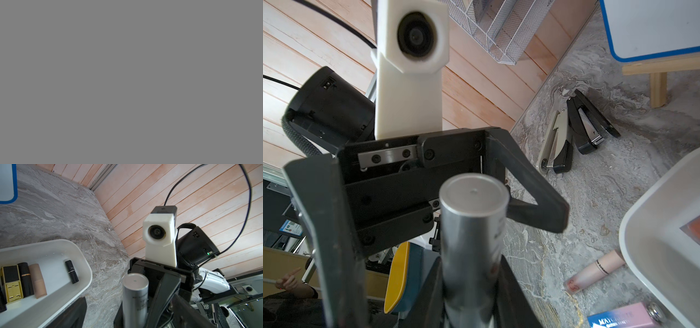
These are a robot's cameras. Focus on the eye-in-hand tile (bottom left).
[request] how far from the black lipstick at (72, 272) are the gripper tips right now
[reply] approx. 289mm
